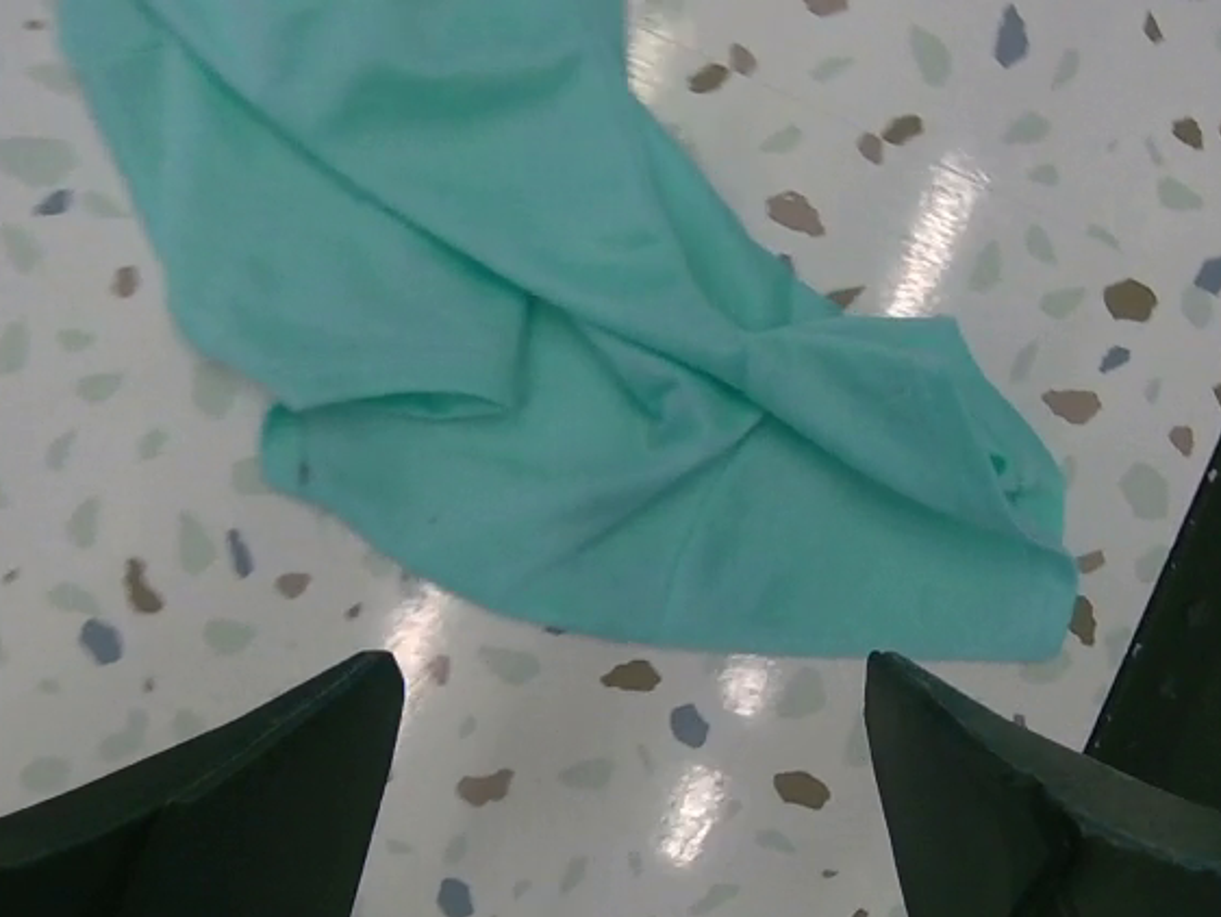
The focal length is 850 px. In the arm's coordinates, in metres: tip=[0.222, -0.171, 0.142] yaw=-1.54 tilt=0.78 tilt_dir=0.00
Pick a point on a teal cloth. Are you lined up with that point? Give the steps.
Teal cloth: pixel (539, 368)
Spot straight below the gripper: (637, 574)
Gap right in the picture ≈ -0.032 m
Gap up in the picture ≈ 0.068 m
Picture right, in the arm's axes = (cos(yaw), sin(yaw)) = (cos(-1.54), sin(-1.54)) = (0.031, -1.000)
Picture up, in the arm's axes = (-sin(yaw), cos(yaw)) = (1.000, 0.031)
Move = gap right × picture right + gap up × picture up = -0.032 × (0.031, -1.000) + 0.068 × (1.000, 0.031) = (0.067, 0.034) m
Goal = tip + move = (0.222, -0.171) + (0.067, 0.034) = (0.289, -0.137) m
Distance to move = √(0.067² + 0.034²) = 0.075 m
Lined up (within 0.02 m)? 0.075 ≥ 0.02, so no
